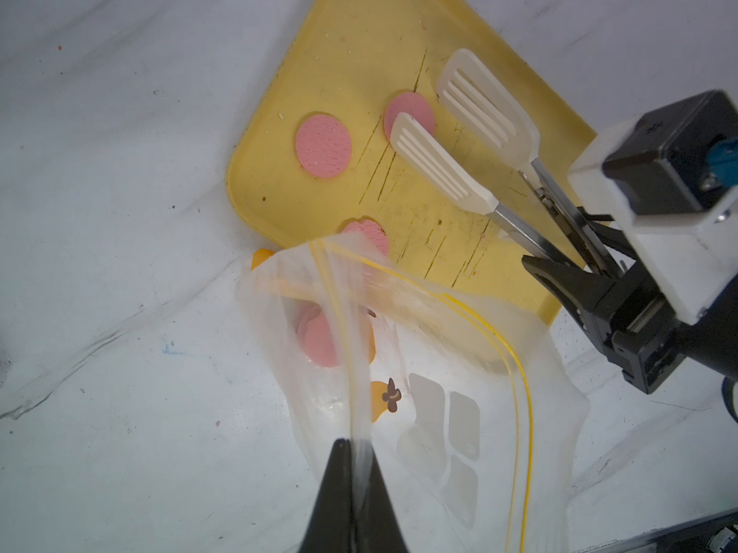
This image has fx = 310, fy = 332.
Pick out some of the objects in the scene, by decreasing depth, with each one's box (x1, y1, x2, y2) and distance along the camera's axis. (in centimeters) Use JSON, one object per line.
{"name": "pink round slice", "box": [341, 219, 390, 256], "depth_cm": 24.9}
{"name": "pink round slice", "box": [384, 92, 435, 139], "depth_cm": 24.0}
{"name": "pink round slice", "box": [295, 114, 352, 178], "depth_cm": 23.0}
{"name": "yellow cutting board", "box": [226, 0, 595, 324], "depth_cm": 22.7}

